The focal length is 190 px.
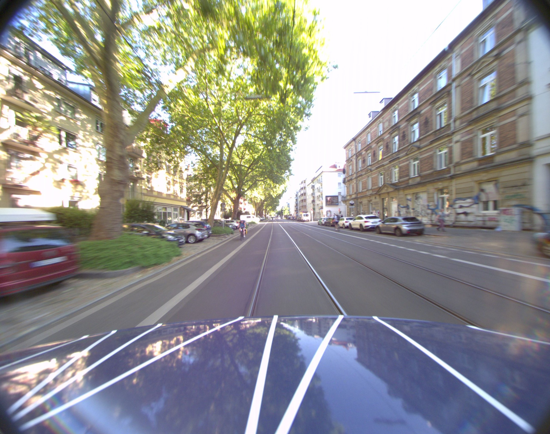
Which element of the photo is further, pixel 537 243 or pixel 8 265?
pixel 537 243

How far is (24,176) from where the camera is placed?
13432 millimetres

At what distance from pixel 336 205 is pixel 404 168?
3365cm

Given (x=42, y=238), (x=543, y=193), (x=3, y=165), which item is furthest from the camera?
(x=3, y=165)

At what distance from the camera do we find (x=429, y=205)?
61.2ft

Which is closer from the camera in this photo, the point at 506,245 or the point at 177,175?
the point at 506,245

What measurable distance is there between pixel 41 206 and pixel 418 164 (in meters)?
33.6

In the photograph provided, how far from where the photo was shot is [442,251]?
29.0 ft

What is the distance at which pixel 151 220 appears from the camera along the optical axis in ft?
69.3

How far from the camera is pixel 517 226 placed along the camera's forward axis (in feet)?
38.1

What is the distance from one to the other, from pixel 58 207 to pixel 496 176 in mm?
32031

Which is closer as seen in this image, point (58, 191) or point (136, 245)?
point (136, 245)

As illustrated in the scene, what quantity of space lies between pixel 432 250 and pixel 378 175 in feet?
69.5

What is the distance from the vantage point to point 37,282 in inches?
162

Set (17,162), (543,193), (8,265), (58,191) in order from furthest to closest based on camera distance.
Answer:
(58,191) > (17,162) > (543,193) > (8,265)

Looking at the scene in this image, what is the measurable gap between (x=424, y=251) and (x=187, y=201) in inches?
1534

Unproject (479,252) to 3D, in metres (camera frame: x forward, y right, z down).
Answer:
(8.28, 8.70, 1.43)

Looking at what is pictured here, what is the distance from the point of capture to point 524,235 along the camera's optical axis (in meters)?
10.6

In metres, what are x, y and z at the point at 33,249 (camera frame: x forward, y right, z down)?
(4.79, -6.00, 0.74)

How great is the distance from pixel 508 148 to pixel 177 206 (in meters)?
39.3

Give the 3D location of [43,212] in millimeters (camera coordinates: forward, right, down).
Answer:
(13122, -15823, -441)

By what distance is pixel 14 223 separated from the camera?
13.9ft

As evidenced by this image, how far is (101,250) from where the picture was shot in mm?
6616
